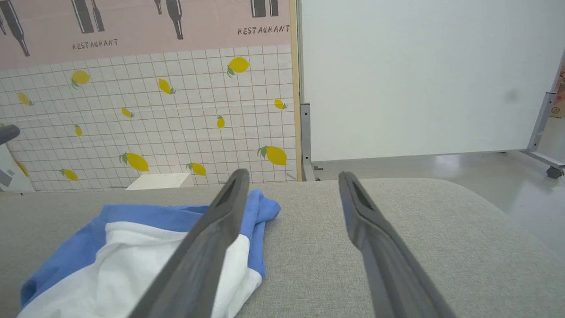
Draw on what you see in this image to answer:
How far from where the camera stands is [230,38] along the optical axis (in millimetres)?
787

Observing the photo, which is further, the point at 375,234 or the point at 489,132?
the point at 489,132

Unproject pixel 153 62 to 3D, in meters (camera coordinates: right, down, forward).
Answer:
(-0.462, -0.345, 0.821)

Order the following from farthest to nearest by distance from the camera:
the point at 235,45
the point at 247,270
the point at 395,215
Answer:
1. the point at 235,45
2. the point at 395,215
3. the point at 247,270

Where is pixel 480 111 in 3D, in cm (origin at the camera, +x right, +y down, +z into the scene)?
(92.2, -21.9, 104.8)

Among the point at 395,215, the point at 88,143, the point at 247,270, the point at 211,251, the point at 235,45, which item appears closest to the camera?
the point at 211,251

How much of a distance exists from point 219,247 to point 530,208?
1.322 m

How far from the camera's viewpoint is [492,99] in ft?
3.353

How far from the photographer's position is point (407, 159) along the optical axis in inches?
47.09

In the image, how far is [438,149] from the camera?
113.6 cm

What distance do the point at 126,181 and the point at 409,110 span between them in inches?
52.17

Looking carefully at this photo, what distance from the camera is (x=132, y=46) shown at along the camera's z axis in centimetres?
79.9

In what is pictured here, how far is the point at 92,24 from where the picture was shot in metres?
0.768

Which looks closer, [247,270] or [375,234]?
[375,234]

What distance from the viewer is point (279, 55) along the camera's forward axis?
80.5cm

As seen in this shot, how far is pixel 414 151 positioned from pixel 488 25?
0.592 metres

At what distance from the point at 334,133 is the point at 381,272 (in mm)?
1078

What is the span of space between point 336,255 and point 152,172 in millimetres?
972

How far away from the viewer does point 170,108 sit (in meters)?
0.893

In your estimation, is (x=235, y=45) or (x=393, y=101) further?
(x=393, y=101)

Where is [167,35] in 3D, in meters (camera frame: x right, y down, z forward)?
(-0.395, -0.423, 0.784)

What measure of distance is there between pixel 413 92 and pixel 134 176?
50.94 inches

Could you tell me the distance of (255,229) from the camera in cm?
30.0
